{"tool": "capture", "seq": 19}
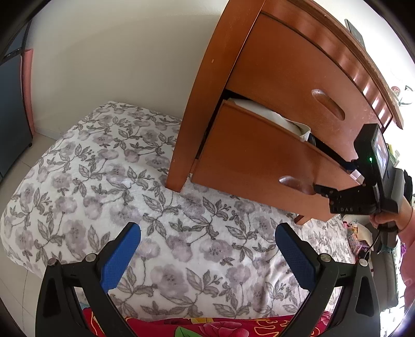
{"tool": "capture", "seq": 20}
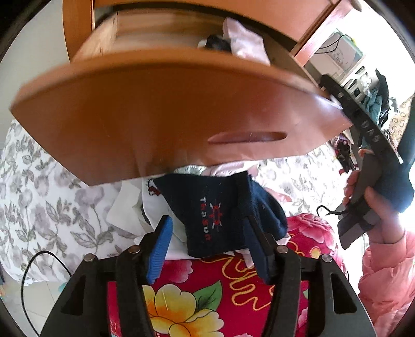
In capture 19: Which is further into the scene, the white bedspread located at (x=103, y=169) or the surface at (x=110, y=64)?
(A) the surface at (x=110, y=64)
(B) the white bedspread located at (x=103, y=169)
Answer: A
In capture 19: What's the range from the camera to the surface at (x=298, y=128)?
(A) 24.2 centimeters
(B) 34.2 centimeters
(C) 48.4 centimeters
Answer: A
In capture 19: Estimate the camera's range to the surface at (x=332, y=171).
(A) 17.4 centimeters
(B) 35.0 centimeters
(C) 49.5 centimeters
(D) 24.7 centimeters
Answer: D
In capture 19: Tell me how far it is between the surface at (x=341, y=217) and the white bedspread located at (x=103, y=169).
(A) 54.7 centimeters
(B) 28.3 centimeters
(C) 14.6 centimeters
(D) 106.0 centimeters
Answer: D
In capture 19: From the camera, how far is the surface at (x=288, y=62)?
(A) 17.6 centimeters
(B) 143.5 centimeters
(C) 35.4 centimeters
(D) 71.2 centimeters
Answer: A
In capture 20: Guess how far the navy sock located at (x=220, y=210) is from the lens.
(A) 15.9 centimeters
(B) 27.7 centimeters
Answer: A
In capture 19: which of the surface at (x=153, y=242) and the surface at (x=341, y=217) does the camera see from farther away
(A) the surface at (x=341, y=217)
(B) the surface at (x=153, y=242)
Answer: A
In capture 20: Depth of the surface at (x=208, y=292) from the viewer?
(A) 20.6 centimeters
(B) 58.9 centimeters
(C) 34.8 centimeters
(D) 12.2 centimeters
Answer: D
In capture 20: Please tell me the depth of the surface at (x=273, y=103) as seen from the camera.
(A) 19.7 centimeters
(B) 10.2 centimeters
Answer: B
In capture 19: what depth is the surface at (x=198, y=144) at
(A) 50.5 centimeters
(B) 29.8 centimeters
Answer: B
